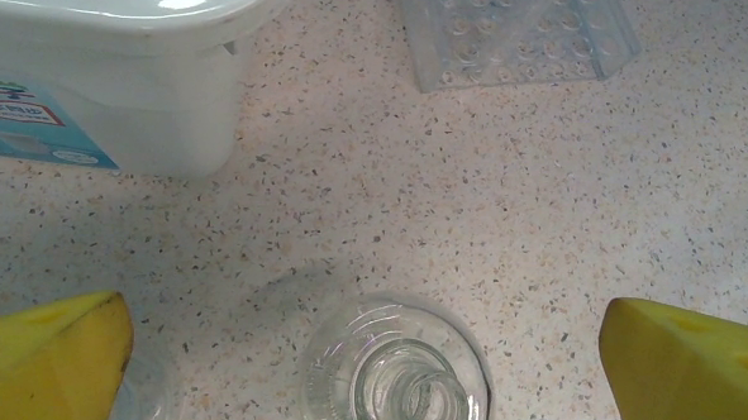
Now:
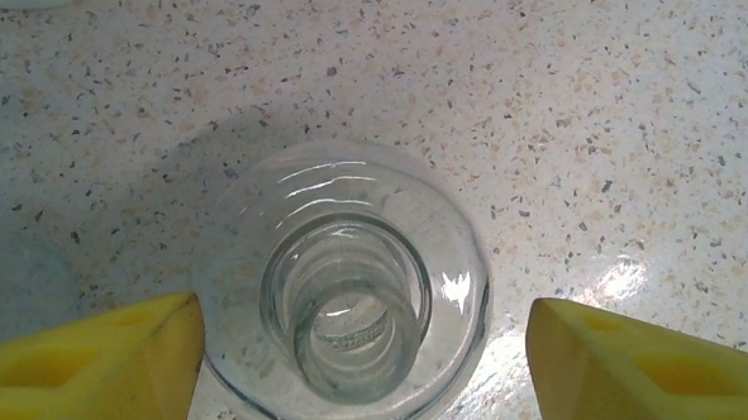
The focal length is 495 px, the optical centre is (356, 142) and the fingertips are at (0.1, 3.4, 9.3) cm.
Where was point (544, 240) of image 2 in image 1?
[522, 376]
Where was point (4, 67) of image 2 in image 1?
[150, 215]
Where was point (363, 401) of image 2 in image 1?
out of view
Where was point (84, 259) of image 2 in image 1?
[189, 366]
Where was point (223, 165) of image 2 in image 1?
[298, 300]
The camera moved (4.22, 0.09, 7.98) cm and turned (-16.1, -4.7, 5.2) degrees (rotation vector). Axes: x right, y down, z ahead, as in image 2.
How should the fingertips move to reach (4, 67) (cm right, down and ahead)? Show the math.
Same point in image 1: (150, 215)
Lens distortion: small
With the camera's turn undone = (150, 215) rotated by (16.1, 4.7, -5.2) degrees = (198, 91)
Shift in x = 198 - 4 = 194 px
Pixels from centre = 198 - 356 = -158 px
Depth = (focal length · move right - pixels from centre · move ahead) / shift = (495 · 4.22 - (-158) · 7.98) / 194 = (2088.9 - (-1260.84)) / 194 = 3349.74 / 194 = 17.3 cm
Right of the camera ≈ -12.5 cm
Down from the camera ≈ -2.6 cm
Offset = (right, down, depth) - fingertips = (-12.5, -2.6, 17.3) - (0.1, 3.4, 9.3) = (-12.6, -6.0, 8.0) cm
Between the fingers? no
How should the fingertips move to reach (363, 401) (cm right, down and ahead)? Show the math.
Same point in image 1: out of view, so can't triangulate
Estimated depth ≈ 8.0 cm
Right of the camera = (x - centre x) · depth / focal length = (363 - 356) · 8.0 / 495 = 0.1 cm
Down from the camera = (y - centre y) · depth / focal length = (401 - 142) · 8.0 / 495 = 4.2 cm
Offset = (right, down, depth) - fingertips = (0.1, 4.2, 8.0) - (0.1, 3.4, 9.3) = (0.0, 0.8, -1.3) cm
Between the fingers? yes
